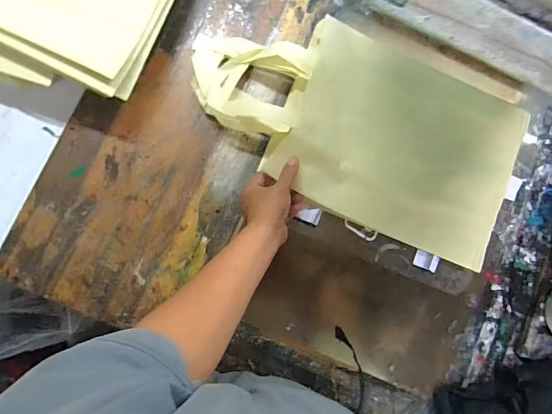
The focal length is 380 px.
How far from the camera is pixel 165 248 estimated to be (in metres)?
0.60

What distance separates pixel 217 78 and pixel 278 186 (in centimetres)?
21.3

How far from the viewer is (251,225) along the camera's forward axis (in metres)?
0.49

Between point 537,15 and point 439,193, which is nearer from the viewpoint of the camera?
point 537,15

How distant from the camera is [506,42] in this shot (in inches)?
10.55

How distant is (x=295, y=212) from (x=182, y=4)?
404 millimetres

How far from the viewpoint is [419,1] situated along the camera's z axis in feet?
0.87

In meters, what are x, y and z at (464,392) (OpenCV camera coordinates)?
(0.304, 0.297, 0.598)

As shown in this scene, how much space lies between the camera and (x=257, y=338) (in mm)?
599

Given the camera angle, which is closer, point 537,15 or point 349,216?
point 537,15

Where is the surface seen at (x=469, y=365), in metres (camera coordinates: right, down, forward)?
(0.316, 0.258, 0.607)

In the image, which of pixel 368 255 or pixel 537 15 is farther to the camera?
pixel 368 255

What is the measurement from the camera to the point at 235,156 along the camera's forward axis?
623 mm

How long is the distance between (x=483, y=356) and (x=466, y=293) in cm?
10.5

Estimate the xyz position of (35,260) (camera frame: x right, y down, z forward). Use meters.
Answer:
(-0.362, 0.079, 0.595)

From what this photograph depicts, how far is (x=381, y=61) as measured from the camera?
63.1 centimetres

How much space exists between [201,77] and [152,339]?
0.42 metres

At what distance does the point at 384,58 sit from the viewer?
63.4 cm

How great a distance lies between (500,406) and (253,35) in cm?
72.2

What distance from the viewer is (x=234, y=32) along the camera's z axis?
64.0 centimetres

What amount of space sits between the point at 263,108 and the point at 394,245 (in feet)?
1.02
